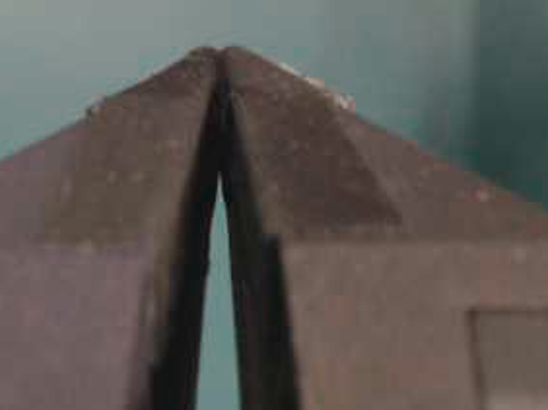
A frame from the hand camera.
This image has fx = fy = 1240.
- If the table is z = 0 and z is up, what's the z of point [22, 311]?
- It's 17.9 centimetres up.
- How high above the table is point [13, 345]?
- It's 18.0 centimetres up.
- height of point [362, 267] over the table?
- It's 17.8 centimetres up.
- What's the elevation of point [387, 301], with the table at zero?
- It's 18.0 centimetres up.
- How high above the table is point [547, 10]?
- It's 0.0 centimetres up.
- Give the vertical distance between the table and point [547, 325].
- Its height is 18.2 centimetres.
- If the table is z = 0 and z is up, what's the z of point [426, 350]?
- It's 18.2 centimetres up.
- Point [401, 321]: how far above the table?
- Its height is 18.0 centimetres.
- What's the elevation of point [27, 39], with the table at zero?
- Its height is 0.0 centimetres.
